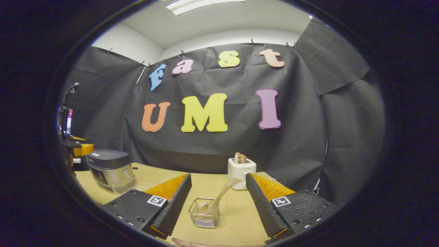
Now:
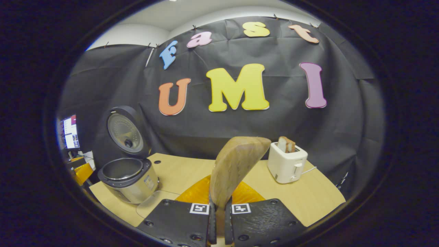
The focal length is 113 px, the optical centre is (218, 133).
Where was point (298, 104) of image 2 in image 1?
[252, 126]
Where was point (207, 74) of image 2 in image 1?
[182, 101]
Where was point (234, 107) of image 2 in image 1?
[200, 129]
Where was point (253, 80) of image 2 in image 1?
[216, 108]
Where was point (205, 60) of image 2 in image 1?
[183, 88]
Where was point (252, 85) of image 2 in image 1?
[215, 112]
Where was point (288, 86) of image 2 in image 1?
[245, 112]
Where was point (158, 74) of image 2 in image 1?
[145, 94]
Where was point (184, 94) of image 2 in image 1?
[163, 115]
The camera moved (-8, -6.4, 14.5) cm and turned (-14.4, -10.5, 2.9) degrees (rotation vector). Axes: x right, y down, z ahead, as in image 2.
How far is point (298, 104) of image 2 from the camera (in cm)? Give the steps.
Same point in image 1: (252, 126)
Lens distortion: too large to triangulate
Depth ~ 47.2 cm
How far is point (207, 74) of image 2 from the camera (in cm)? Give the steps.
Same point in image 1: (182, 101)
Lens distortion: too large to triangulate
Depth ~ 61.9 cm
